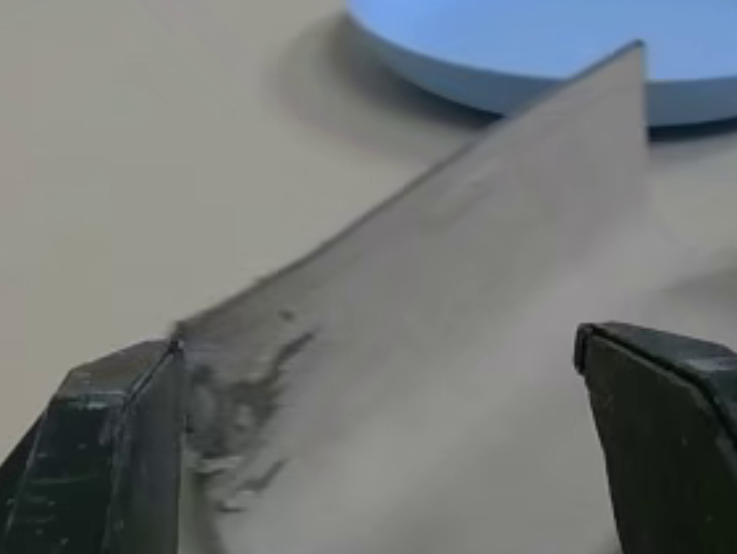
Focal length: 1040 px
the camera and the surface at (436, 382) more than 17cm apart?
Yes.

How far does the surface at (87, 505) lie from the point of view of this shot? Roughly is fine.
7cm.

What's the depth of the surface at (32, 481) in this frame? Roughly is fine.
7cm.

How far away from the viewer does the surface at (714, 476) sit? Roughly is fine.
8cm.

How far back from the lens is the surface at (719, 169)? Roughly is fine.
31cm.

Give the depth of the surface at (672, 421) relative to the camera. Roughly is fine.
9cm.

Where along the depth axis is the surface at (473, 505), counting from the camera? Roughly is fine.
20cm.

